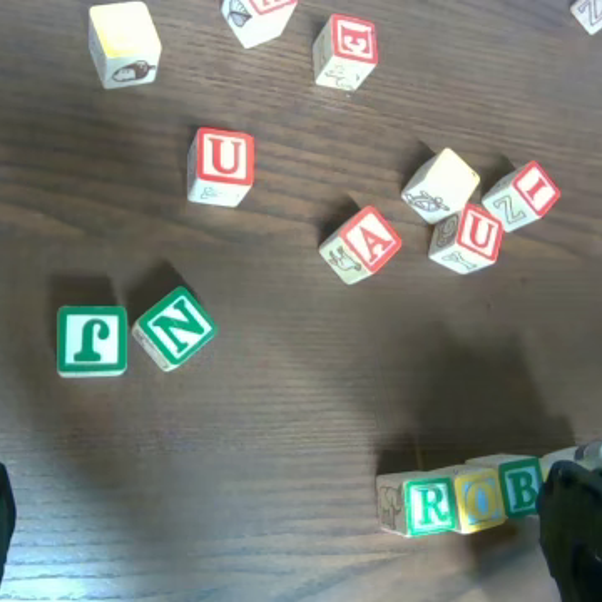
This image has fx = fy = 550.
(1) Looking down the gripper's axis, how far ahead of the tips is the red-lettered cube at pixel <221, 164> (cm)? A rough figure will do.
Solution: ~22 centimetres
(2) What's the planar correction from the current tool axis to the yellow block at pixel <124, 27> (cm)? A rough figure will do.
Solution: Left by 8 centimetres, up by 8 centimetres
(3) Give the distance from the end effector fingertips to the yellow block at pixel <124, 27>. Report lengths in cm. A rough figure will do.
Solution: ~27 centimetres
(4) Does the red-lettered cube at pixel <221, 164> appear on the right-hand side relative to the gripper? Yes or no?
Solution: No
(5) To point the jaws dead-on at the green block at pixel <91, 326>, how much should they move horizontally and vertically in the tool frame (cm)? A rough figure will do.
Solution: Left by 8 centimetres, down by 5 centimetres
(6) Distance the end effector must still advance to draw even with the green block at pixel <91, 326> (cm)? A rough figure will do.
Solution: ~15 centimetres
